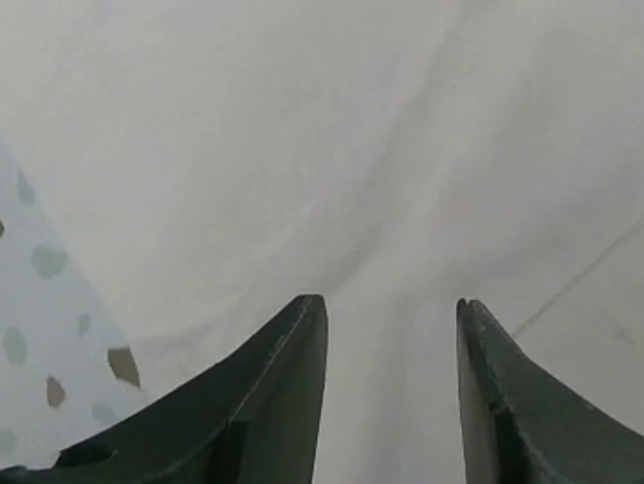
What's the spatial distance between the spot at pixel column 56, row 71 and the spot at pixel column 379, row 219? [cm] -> 13.4 centimetres
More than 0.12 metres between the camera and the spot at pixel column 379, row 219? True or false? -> true
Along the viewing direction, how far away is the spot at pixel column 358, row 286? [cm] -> 22.6 centimetres
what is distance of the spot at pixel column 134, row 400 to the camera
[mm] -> 261 millimetres
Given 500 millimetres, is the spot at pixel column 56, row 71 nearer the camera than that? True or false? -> true
